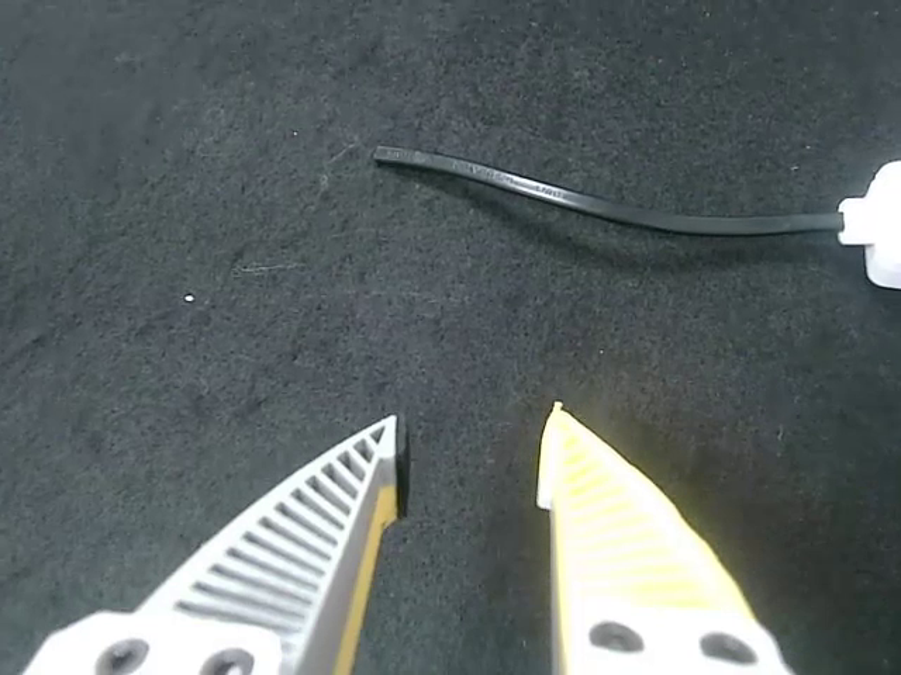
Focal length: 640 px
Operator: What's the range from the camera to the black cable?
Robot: Around 17.8 cm.
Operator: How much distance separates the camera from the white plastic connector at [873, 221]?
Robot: Around 15.2 cm.
